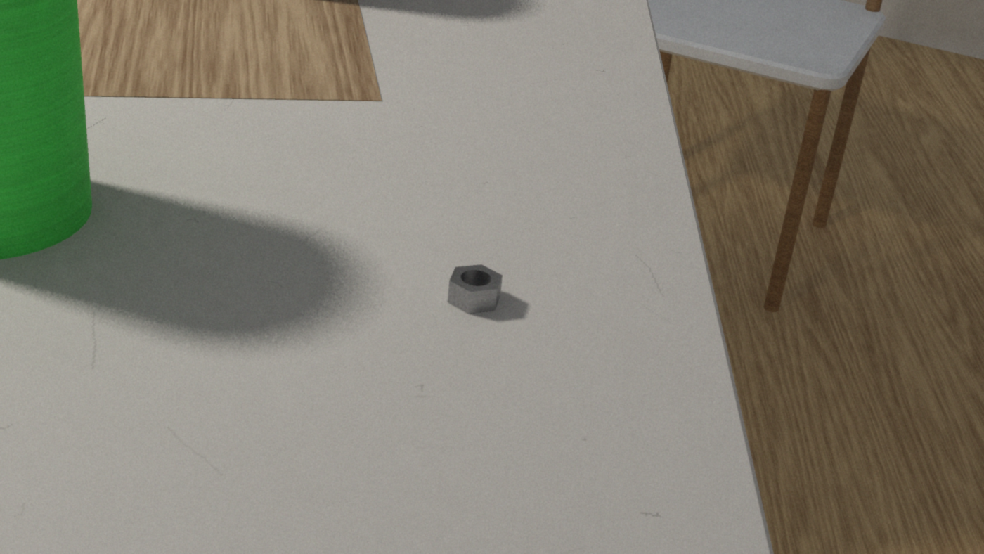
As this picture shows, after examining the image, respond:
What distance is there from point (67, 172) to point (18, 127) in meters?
0.03

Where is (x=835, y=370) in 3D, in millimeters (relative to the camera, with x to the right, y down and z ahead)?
(584, 158, 2236)

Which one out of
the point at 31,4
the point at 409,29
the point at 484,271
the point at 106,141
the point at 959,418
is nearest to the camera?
the point at 31,4

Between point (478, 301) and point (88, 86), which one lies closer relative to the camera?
point (478, 301)

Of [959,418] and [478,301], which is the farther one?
[959,418]

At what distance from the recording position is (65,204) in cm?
52.7

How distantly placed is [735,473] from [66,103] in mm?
289

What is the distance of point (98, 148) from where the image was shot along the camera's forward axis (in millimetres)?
607

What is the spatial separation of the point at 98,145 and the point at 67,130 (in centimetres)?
9.4

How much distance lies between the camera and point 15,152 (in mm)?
499

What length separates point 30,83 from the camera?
1.611 feet

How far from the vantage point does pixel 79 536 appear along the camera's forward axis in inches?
15.33

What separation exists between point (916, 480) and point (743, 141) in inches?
47.31

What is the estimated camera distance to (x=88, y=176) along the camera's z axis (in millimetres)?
548

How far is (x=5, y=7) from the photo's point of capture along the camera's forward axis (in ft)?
1.54

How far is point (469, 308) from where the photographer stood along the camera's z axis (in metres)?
0.51

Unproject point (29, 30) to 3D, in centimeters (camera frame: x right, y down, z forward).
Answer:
(-16.9, -9.0, 48.2)
